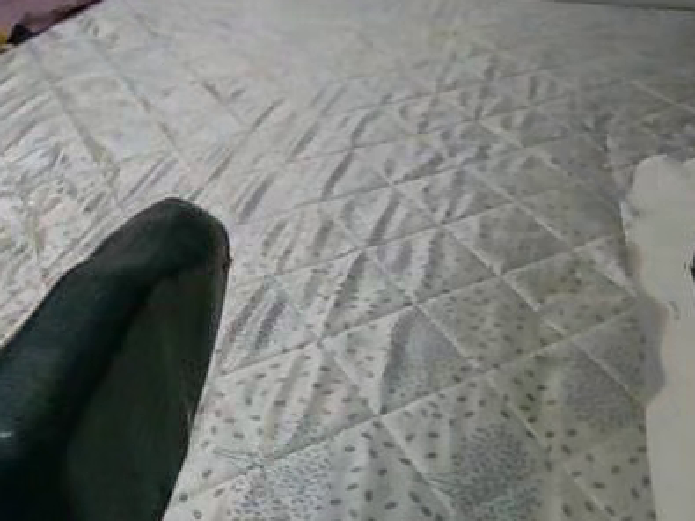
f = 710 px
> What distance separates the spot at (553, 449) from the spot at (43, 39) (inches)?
around 42.3 inches
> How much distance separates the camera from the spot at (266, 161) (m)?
around 0.880 meters
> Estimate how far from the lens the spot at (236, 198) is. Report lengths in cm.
around 81.9 centimeters
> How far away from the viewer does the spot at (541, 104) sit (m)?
around 0.990 meters
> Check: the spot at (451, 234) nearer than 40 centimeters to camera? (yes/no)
no
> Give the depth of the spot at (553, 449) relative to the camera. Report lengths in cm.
around 54.6 centimeters
